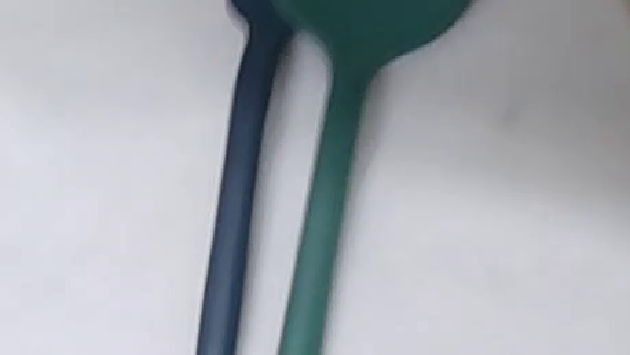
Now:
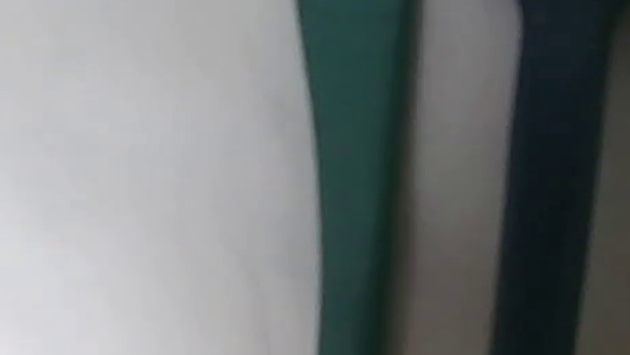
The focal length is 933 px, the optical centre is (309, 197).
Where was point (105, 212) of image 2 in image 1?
[60, 126]
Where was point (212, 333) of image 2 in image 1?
[101, 189]
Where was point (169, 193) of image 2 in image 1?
[94, 116]
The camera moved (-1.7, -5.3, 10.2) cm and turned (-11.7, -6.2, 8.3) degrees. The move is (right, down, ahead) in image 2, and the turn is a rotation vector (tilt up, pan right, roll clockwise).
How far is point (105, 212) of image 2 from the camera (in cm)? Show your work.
Match in image 1: (60, 126)
Lens distortion: too large to triangulate
Depth by eye ≈ 10.1 cm
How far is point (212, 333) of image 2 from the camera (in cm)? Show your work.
Match in image 1: (101, 189)
Lens distortion: small
Corrected for the turn = (101, 189) rotated by (11.7, 6.2, -8.3) degrees = (189, 21)
Shift in y = 21 - 333 = -312 px
Pixels from centre = 21 - 197 = -176 px
Depth = (focal length × move down - pixels from centre × move ahead) / shift = (933 × (-5.3) - (-176) × 10.2) / (-312) = (-4944.9 - (-1795.2)) / (-312) = -3149.7 / (-312) = 10.1 cm
